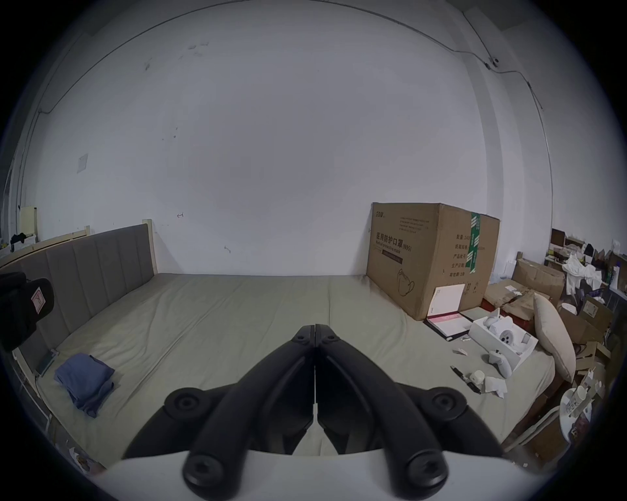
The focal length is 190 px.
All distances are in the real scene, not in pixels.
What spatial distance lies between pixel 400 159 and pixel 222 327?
1403 mm

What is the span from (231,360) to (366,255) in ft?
3.421

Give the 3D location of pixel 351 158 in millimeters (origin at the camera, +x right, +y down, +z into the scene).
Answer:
(241, -586, 1070)

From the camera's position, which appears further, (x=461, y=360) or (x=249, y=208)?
(x=249, y=208)

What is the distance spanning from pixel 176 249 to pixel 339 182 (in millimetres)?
1169

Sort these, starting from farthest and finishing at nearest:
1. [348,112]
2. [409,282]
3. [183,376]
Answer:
[348,112], [409,282], [183,376]

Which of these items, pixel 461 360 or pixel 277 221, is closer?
pixel 461 360

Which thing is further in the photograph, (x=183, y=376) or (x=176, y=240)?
(x=176, y=240)

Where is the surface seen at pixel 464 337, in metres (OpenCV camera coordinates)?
(0.599, 0.345, 0.521)

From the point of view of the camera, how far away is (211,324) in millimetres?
595

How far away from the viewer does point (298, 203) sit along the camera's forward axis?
1.097 metres

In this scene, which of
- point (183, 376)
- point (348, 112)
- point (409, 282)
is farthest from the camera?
point (348, 112)

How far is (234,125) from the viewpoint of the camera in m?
0.914

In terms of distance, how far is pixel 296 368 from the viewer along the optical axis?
0.066 m

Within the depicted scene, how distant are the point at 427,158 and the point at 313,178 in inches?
35.08

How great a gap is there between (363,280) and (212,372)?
3.213 ft

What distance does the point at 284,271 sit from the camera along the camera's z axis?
3.872ft

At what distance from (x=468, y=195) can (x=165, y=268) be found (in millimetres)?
2540

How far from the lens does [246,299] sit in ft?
2.693

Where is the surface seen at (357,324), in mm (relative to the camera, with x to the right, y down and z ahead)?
(171, 287, 675)

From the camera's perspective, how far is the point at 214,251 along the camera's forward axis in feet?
3.542

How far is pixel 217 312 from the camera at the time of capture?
681 millimetres

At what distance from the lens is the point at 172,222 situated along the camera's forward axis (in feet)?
3.240
